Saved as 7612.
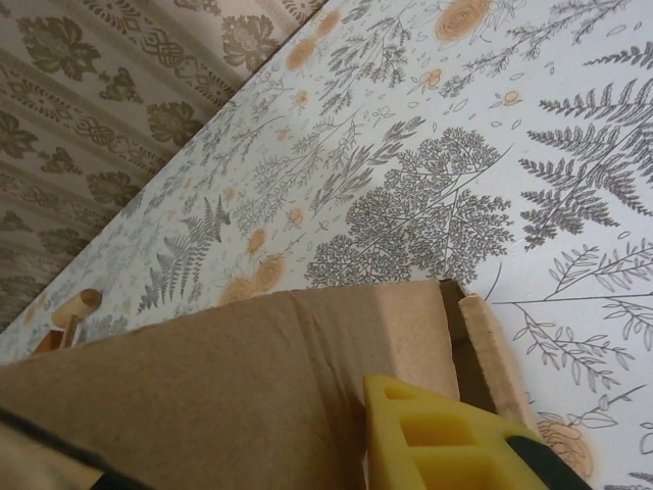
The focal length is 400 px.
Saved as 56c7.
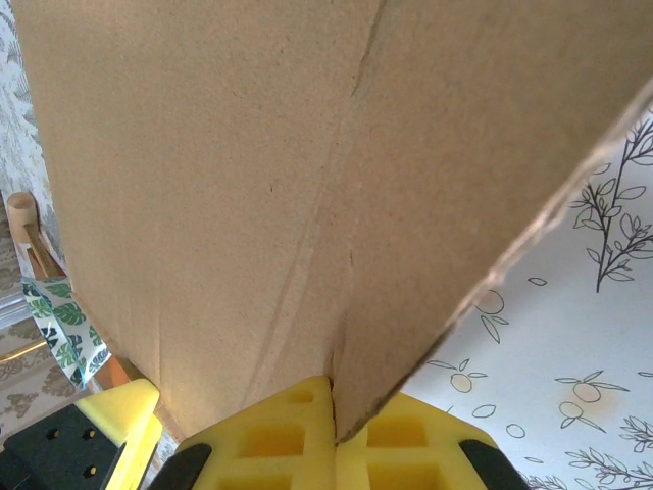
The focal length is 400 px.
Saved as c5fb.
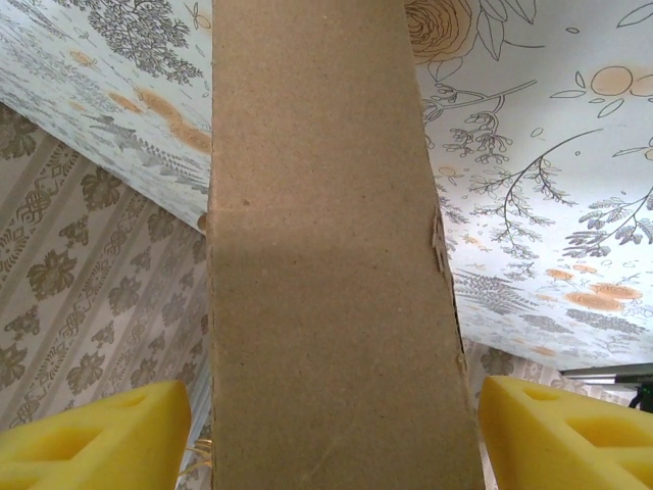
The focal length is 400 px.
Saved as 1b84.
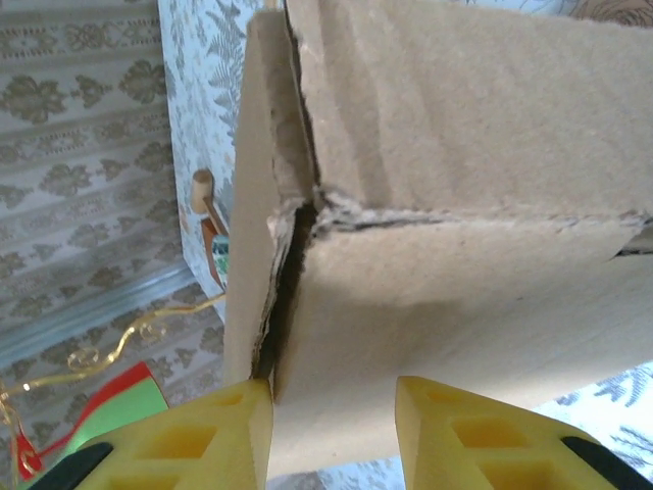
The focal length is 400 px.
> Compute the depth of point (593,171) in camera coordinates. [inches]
2.5 inches
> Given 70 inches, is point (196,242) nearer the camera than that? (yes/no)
yes
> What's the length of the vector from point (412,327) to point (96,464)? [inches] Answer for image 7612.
4.4 inches
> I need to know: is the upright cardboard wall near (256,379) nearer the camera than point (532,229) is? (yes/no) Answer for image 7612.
yes
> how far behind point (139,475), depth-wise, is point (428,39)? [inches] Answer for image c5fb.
2.5 inches
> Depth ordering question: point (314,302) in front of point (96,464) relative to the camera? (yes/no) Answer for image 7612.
no
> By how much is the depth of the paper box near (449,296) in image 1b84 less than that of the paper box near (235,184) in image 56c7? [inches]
2.2 inches
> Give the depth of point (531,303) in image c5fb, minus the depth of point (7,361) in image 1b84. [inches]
-14.8 inches
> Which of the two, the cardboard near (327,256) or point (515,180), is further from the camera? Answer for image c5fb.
point (515,180)
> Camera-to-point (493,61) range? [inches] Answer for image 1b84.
2.7 inches
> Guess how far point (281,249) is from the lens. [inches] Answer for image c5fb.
3.1 inches
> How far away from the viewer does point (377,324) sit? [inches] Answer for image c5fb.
3.0 inches
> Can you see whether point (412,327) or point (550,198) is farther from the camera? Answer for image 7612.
point (550,198)
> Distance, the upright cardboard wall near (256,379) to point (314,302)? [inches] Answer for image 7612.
1.1 inches
